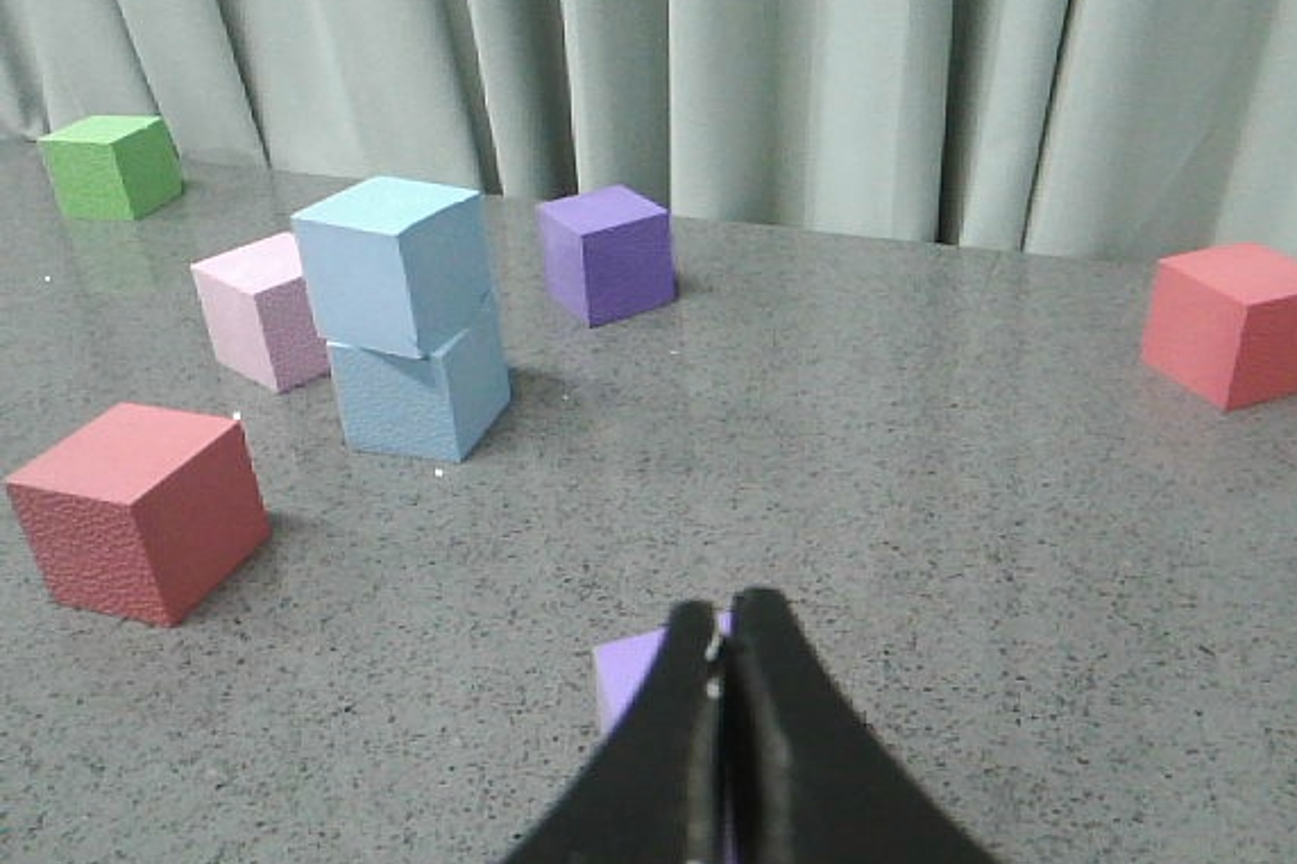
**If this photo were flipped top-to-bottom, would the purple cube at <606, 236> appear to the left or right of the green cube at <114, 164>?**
right

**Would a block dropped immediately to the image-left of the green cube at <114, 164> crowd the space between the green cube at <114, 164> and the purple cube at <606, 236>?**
no

